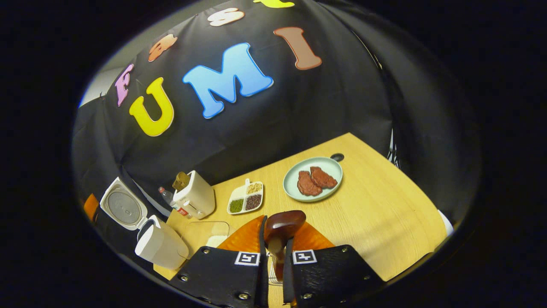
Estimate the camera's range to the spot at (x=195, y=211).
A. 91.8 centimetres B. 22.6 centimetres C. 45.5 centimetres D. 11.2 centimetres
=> C.
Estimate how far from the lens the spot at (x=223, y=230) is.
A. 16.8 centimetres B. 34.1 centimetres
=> B.
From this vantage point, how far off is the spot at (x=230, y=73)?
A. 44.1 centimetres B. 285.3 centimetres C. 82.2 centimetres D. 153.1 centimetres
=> A.
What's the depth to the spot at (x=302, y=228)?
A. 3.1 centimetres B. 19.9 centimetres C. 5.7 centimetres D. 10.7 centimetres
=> D.
